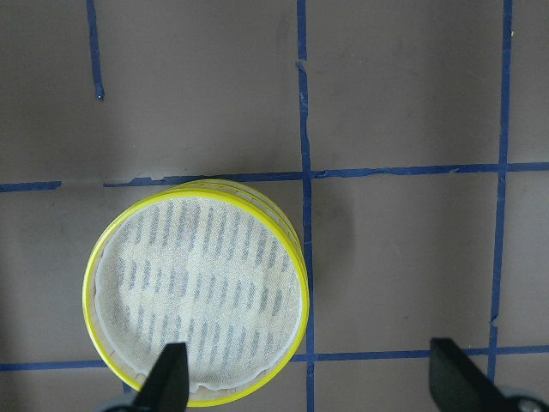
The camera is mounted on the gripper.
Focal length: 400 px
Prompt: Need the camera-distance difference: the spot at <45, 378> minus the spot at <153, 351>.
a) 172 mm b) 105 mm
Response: b)

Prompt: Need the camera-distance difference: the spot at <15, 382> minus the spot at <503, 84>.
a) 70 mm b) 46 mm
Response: a)

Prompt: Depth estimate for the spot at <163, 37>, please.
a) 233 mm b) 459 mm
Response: b)

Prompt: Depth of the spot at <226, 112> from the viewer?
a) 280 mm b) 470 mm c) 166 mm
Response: b)

